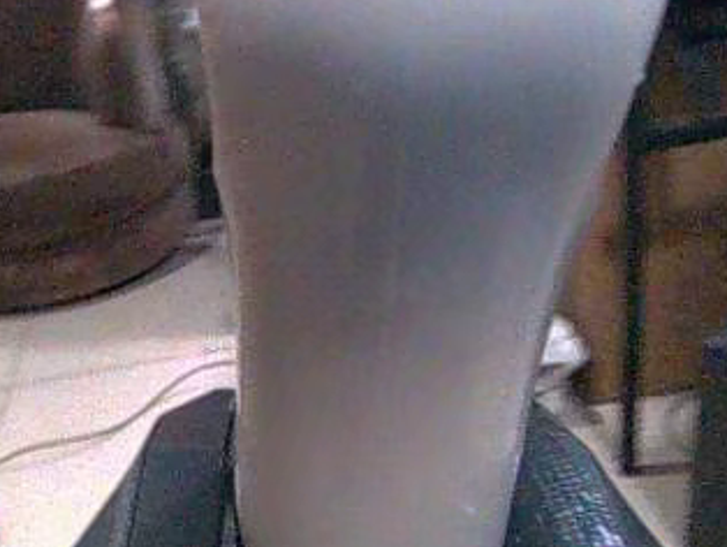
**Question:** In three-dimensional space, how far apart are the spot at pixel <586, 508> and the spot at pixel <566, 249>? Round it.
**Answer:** Estimated: 0.02 metres.

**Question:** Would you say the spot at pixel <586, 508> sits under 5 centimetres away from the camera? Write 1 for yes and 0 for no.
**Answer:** 0

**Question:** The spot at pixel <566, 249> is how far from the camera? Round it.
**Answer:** About 0.06 metres from the camera.

